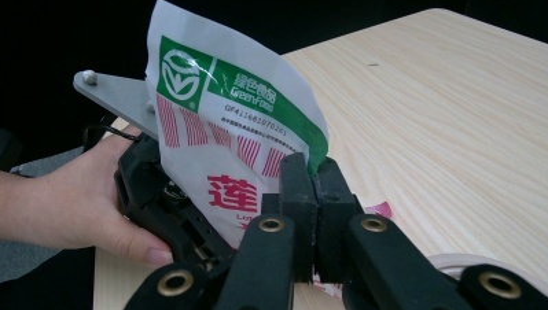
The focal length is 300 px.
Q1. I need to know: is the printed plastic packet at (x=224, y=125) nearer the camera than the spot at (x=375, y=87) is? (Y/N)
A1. Y.

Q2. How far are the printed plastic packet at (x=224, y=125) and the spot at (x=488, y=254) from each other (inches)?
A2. Approx. 9in.

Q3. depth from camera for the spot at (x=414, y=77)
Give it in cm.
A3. Approx. 39cm.

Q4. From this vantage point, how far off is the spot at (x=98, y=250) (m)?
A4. Approx. 0.26m.

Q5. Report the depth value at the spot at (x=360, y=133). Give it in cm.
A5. Approx. 32cm.

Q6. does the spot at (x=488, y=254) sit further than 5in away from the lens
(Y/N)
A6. Y.

